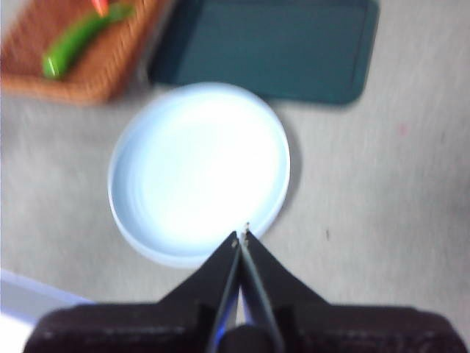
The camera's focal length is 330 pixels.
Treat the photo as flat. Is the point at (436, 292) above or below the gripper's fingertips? Below
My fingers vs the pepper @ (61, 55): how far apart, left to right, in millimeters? Left 233mm
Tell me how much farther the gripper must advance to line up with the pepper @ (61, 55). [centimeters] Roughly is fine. 35cm
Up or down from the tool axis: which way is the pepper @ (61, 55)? Up
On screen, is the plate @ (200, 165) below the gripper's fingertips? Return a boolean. False
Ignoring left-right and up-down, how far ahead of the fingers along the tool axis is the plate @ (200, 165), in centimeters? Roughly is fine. 23cm
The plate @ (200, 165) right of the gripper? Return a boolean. False
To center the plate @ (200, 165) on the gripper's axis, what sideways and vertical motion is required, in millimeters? Left 45mm and down 50mm
